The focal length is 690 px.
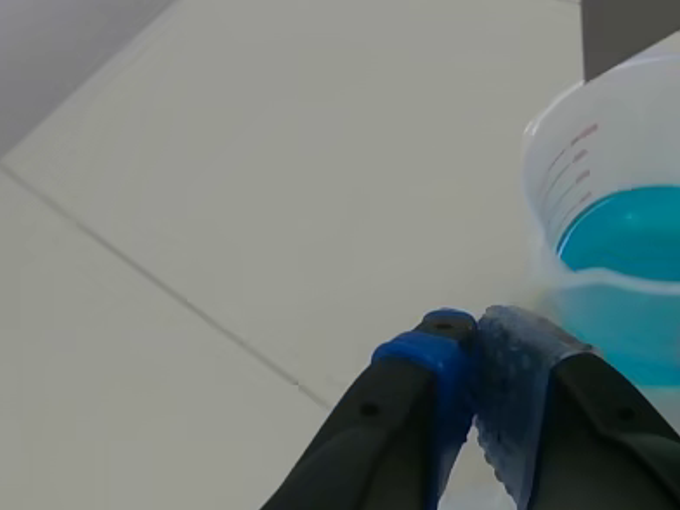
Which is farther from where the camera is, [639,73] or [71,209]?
[71,209]

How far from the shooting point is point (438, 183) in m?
0.337

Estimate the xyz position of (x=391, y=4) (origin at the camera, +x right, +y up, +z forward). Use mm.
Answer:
(32, 153, 431)

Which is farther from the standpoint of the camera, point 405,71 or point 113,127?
point 113,127

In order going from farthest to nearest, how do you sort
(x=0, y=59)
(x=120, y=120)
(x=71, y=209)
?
(x=0, y=59) > (x=120, y=120) > (x=71, y=209)

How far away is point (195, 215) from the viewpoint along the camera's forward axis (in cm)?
37.8

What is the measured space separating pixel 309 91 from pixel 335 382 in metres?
0.190

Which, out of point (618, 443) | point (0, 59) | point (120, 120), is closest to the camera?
point (618, 443)

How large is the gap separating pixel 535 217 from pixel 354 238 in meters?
0.137

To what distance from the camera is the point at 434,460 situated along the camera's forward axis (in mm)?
103

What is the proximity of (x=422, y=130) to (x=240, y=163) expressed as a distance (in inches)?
4.05

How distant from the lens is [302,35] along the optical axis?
1.445 ft

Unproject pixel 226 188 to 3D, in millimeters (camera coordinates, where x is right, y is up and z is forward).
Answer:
(-60, 35, 383)

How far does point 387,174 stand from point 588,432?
27.7 centimetres

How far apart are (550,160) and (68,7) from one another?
48.2 centimetres

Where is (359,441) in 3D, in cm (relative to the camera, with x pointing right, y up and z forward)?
(0.2, -2.2, 8.1)

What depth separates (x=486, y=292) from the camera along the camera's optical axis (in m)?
0.292

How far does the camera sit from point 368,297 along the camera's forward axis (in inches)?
12.25

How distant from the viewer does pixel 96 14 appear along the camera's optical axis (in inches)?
23.74

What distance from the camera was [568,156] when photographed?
0.242m

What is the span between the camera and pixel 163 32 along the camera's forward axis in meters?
0.489

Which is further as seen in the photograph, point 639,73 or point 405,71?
point 405,71

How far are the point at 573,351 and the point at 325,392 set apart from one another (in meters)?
0.201
